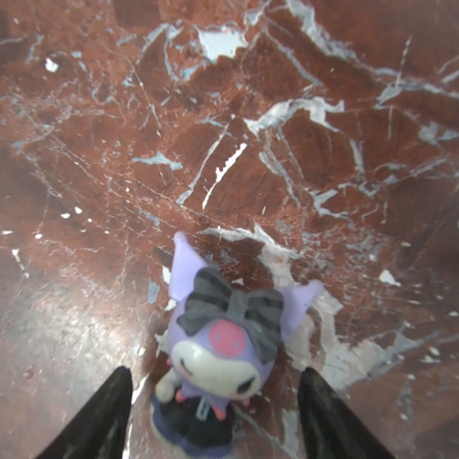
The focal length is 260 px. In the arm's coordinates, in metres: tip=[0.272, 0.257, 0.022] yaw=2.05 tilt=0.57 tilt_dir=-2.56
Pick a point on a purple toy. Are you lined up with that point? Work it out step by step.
Purple toy: pixel (222, 360)
Where the gripper would land: (208, 379)
Offset right in the picture ≈ 0.006 m
Offset up in the picture ≈ 0.014 m
Picture right, in the arm's axes = (cos(yaw), sin(yaw)) = (cos(2.05), sin(2.05)) = (-0.461, 0.887)
Picture up, in the arm's axes = (-sin(yaw), cos(yaw)) = (-0.887, -0.461)
Move = offset right × picture right + offset up × picture up = 0.006 × (-0.461, 0.887) + 0.014 × (-0.887, -0.461) = (-0.015, -0.001) m
New position = tip + move = (0.272, 0.257) + (-0.015, -0.001) = (0.257, 0.256) m
Length of the move = √((-0.015)² + (-0.001)²) = 0.015 m
Lined up (within 0.02 m)? 0.015 < 0.02, so yes
